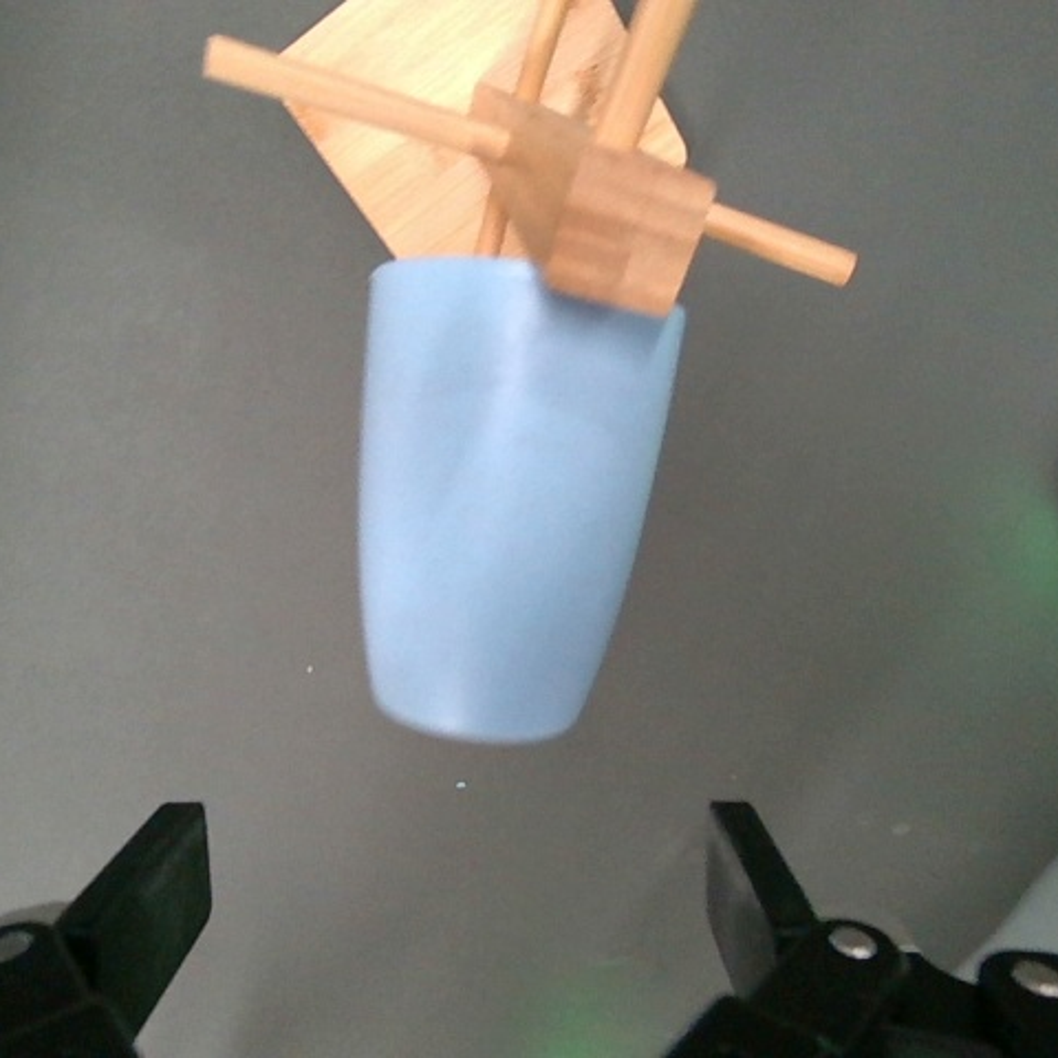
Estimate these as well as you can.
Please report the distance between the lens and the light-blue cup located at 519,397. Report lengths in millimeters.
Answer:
roughly 182mm
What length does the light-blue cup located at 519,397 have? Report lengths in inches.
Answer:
roughly 4.1in
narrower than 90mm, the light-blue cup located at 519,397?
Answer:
yes
